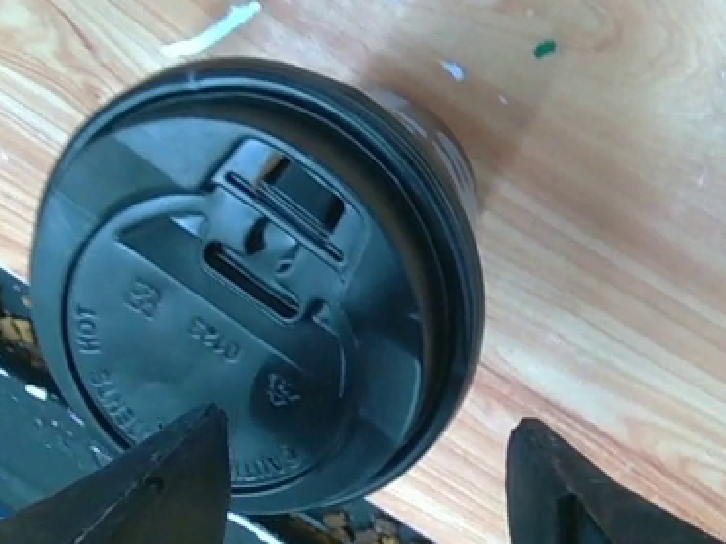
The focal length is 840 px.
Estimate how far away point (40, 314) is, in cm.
16.2
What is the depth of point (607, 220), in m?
0.235
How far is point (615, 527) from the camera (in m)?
0.089
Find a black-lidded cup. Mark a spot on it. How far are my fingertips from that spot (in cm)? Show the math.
Where the fingertips would meet: pixel (365, 426), depth ≈ 14.9 cm
Black-lidded cup: pixel (259, 269), depth ≈ 14.3 cm
Forward = object depth - fingertip depth = 14.3 - 14.9 = -0.6 cm
Right of the fingertips ≈ -1.8 cm
Down from the fingertips ≈ -2.7 cm
Straight-line distance = sqrt(forward^2 + right^2 + down^2) = sqrt((-0.6)^2 + (-1.8)^2 + (-2.7)^2) = 3.3 cm
